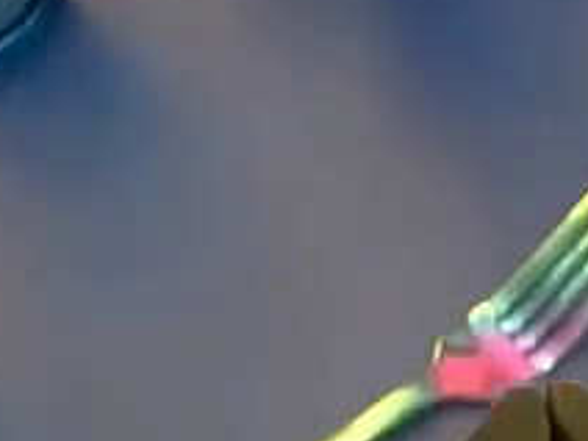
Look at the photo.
**How far away does the spot at (151, 54) sit from the point where this was shot? Measure in cm.**
~34.4 cm.

**Check whether the fork at (447, 375) lies at a greater depth than the spot at (411, 12).**
No.

**Check which of the spot at (442, 231) and the spot at (128, 56) is farther from the camera.**
The spot at (128, 56).

**What's the range from the camera to the spot at (398, 23)? Measure in cm.**
~31.2 cm.

**Looking at this photo, is the spot at (467, 251) or the spot at (70, 115) farther from where the picture was taken?**
The spot at (70, 115).

